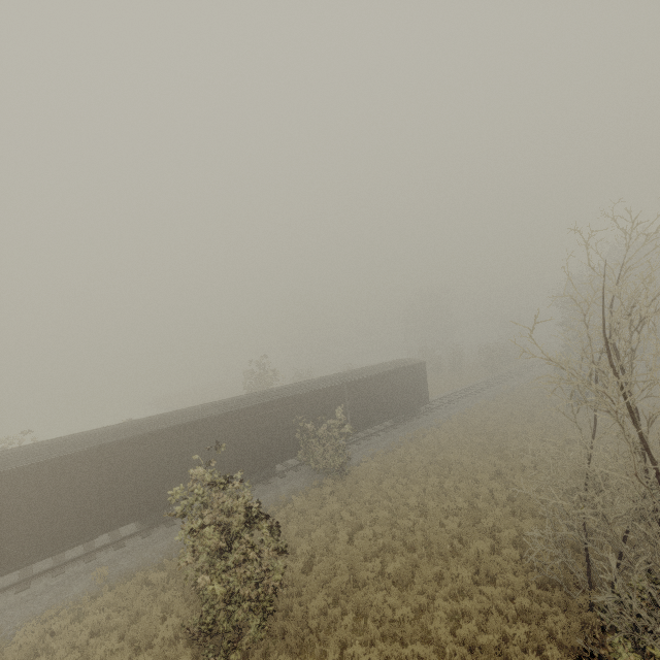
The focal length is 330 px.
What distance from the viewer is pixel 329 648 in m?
9.34

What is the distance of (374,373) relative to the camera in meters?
24.1

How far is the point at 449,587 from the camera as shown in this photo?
1086cm

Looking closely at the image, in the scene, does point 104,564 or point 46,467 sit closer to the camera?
point 46,467

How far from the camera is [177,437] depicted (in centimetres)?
1552

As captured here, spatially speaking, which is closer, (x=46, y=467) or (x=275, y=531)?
(x=275, y=531)

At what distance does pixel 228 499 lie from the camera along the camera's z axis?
10.3 meters

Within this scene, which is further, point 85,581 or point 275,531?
point 85,581

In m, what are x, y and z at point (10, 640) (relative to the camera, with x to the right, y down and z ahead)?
(-10.44, 10.17, 10.80)

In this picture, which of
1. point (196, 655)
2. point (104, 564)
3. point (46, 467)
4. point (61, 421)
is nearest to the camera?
point (196, 655)

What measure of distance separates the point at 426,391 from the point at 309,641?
67.5 feet

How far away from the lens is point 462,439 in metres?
22.9

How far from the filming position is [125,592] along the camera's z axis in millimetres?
12023

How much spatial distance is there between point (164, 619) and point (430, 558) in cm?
971

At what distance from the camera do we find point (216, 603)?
8.96 metres

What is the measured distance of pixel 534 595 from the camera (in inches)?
409

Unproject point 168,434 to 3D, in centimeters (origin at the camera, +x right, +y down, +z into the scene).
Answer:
(-749, 486, 1531)

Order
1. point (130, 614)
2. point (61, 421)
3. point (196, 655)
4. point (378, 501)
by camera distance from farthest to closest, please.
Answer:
point (61, 421)
point (378, 501)
point (130, 614)
point (196, 655)

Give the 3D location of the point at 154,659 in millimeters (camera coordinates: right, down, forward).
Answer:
(-5083, 9524, 9539)
